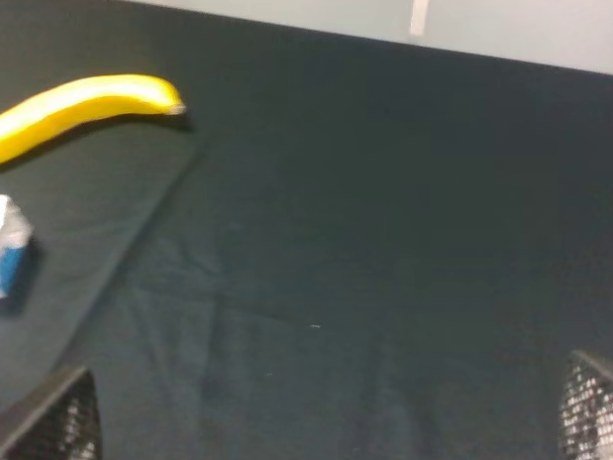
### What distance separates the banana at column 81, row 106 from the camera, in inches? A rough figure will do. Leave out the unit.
22

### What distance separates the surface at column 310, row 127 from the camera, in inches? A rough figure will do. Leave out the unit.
22

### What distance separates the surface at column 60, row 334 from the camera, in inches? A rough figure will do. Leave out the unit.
17

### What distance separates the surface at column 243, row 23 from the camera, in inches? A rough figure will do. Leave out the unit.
27

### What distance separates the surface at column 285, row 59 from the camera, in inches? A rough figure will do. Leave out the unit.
25

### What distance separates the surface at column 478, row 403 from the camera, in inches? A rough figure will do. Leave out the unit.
15

